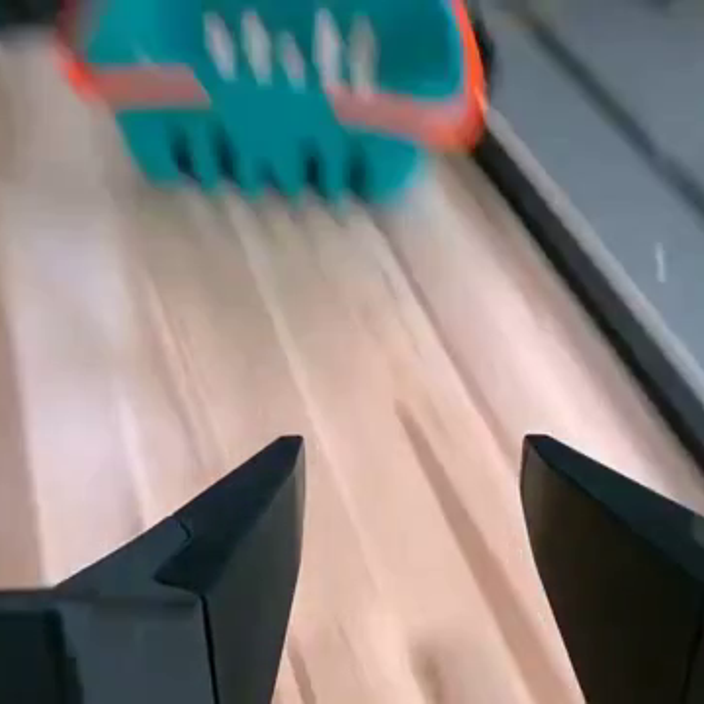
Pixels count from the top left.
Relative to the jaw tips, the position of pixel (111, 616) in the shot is lower.
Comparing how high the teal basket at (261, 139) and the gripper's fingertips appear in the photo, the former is higher.
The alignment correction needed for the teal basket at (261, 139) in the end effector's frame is 7 centimetres to the left and 4 centimetres up.
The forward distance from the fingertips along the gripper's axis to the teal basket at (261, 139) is 29 centimetres.
